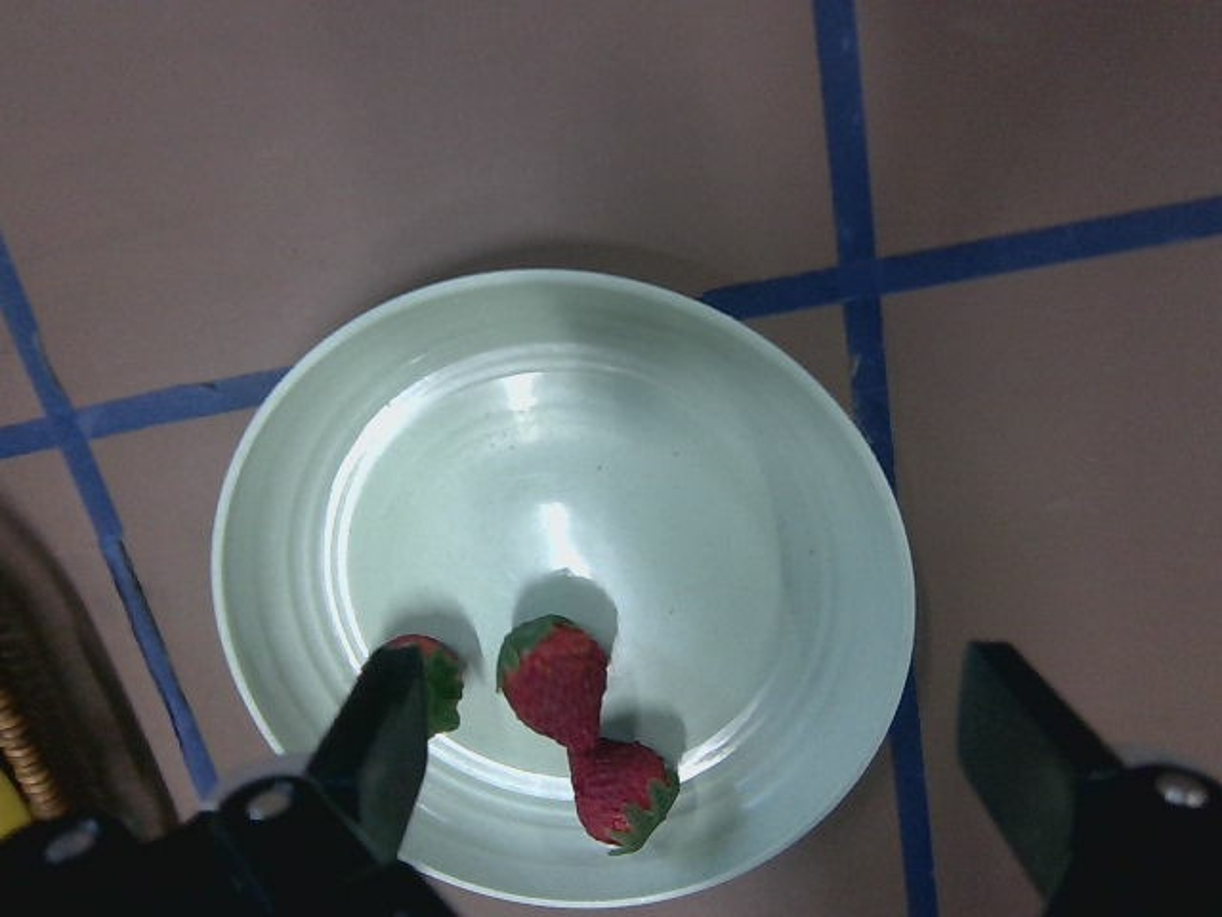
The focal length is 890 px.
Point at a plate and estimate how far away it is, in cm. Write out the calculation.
Pixel: (510, 447)
Edges: (301, 359), (833, 807)
Size in the image = √((833 - 301)² + (807 - 359)²) = 696 px
Actual size ≈ 19.6 cm
Distance = focal length · actual size / size in the image = 890 · 19.6 / 696 = 25.1 cm
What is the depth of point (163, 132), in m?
0.24
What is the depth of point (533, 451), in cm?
25.6
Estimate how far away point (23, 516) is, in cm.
28.2
